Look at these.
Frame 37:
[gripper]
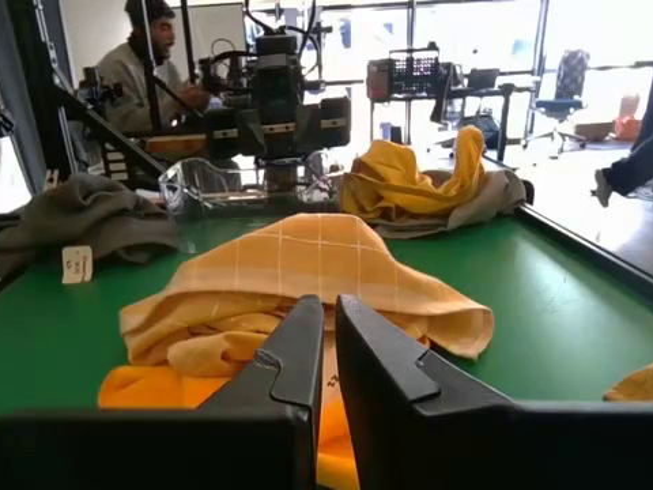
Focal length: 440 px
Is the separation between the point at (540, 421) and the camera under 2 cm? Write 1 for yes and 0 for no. 0
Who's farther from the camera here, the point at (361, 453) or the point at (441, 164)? point at (441, 164)
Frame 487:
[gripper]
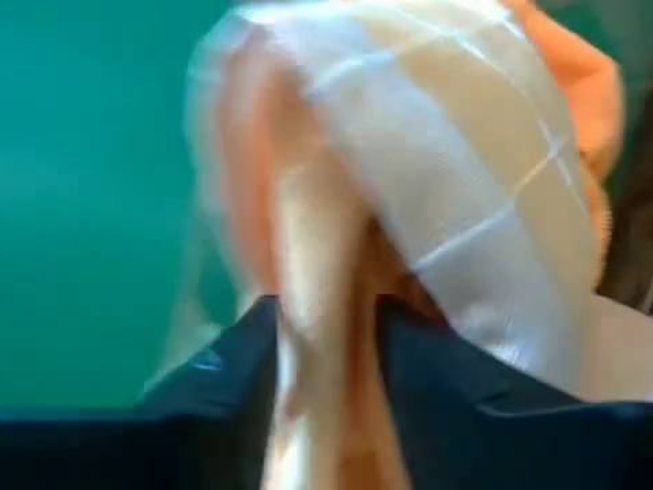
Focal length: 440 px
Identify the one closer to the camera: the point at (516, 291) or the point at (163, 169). point at (516, 291)
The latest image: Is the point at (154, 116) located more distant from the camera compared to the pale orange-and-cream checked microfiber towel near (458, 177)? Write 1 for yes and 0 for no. 1
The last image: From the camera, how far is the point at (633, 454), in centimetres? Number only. 4.0
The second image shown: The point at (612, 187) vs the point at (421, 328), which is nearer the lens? point at (421, 328)
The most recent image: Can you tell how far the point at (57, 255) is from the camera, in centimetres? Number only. 25.9
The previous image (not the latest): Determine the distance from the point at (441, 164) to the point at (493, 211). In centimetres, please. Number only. 14.4
